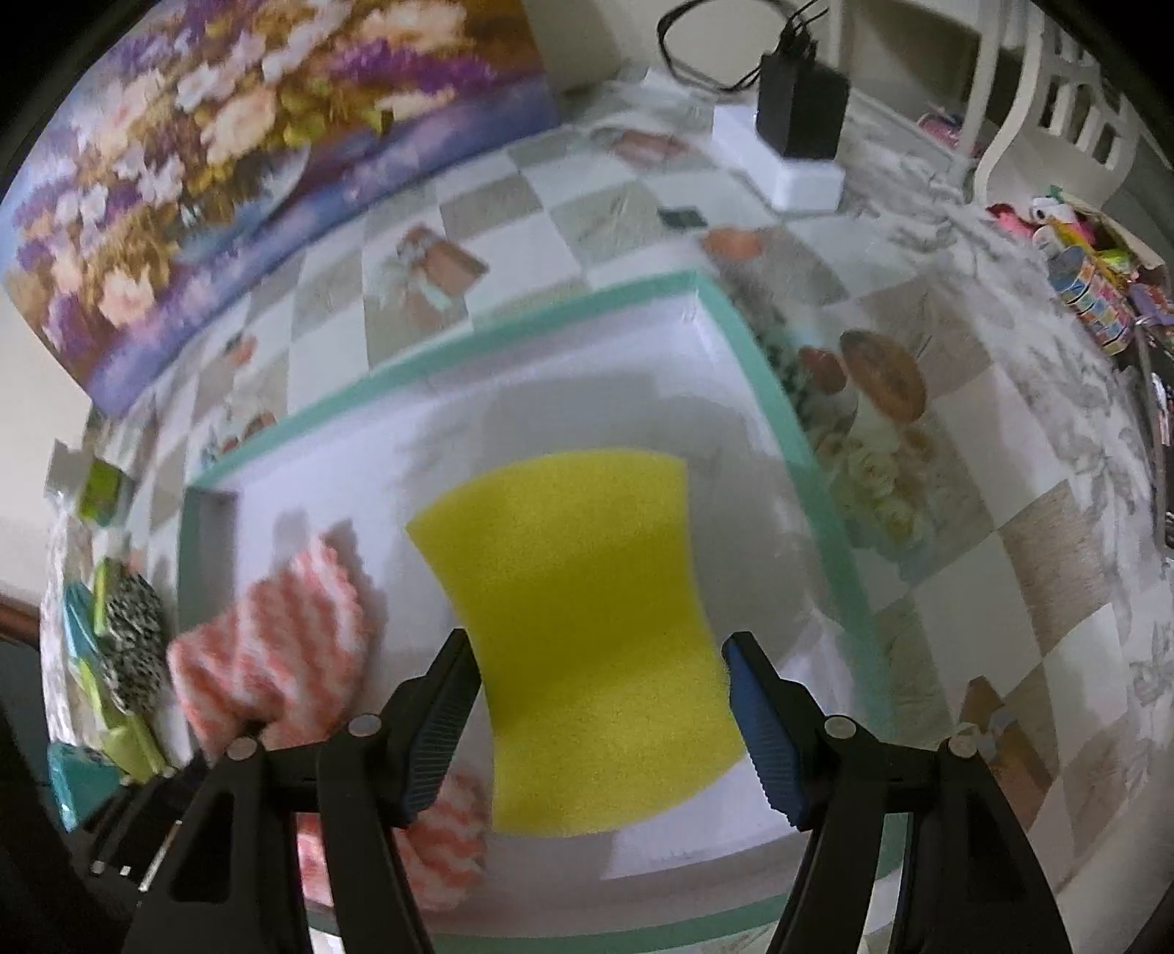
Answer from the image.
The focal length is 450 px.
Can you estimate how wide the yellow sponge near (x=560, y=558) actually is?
About 0.05 meters.
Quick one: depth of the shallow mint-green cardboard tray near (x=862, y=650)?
About 0.12 meters.
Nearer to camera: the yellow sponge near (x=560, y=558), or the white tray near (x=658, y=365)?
The yellow sponge.
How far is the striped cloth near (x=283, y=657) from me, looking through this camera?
About 0.14 meters.
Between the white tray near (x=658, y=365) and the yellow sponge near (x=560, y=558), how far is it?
About 0.11 meters.
